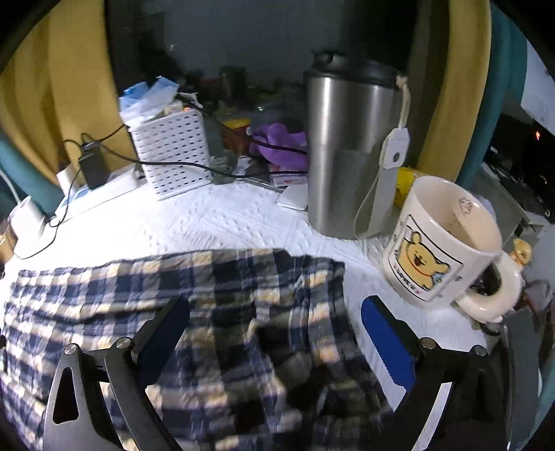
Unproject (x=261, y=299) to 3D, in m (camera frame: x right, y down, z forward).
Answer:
(-0.010, 0.042, 0.145)

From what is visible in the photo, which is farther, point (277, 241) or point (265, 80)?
point (265, 80)

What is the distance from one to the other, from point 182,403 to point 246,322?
72 millimetres

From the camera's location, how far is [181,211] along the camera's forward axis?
0.837 ft

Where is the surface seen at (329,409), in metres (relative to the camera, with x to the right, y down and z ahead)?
(0.032, 0.102, 0.094)

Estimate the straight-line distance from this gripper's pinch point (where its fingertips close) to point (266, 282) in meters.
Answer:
0.022

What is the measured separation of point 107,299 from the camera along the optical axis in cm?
13.7

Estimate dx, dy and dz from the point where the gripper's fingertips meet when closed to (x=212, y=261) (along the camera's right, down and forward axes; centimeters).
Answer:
(-4.9, -1.9, 2.9)

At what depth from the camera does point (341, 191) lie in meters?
0.166

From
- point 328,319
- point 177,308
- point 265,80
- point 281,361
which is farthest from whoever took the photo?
point 265,80

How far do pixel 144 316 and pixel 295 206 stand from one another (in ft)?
0.620

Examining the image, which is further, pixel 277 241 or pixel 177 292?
pixel 277 241

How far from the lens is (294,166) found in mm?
257

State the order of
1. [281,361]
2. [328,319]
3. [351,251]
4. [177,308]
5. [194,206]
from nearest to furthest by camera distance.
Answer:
1. [177,308]
2. [281,361]
3. [328,319]
4. [351,251]
5. [194,206]

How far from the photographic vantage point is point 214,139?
10.88 inches

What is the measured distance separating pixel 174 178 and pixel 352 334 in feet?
0.905

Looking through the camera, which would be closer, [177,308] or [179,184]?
[177,308]

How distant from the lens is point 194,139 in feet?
0.768

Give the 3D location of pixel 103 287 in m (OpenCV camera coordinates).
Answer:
(-0.160, 0.045, 0.147)

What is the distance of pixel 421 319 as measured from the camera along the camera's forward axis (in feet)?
0.473

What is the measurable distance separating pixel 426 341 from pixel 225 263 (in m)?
0.139

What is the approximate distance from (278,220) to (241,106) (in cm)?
22.8

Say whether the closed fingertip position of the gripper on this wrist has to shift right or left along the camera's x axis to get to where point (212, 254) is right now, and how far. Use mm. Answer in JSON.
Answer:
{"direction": "left", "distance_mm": 51}

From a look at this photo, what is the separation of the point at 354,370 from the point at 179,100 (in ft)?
1.019

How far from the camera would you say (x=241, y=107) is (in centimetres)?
31.2

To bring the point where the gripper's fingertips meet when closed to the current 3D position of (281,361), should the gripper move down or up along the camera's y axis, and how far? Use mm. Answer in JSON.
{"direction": "down", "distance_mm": 41}

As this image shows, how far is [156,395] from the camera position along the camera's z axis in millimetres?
93
